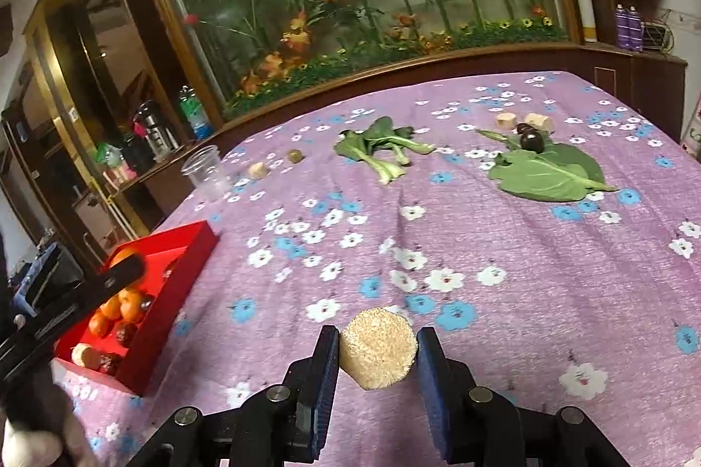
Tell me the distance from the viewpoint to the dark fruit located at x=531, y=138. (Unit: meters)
The depth is 0.299 meters.
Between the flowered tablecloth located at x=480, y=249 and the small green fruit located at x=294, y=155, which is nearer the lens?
The flowered tablecloth is nearer.
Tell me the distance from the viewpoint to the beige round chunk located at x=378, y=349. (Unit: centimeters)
That's 10.9 centimeters.
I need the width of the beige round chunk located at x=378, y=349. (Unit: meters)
It measures about 0.032 meters.
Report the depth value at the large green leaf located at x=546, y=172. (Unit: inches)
Approximately 10.2 inches.
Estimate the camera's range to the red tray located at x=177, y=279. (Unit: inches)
The red tray located at x=177, y=279 sits about 11.7 inches away.
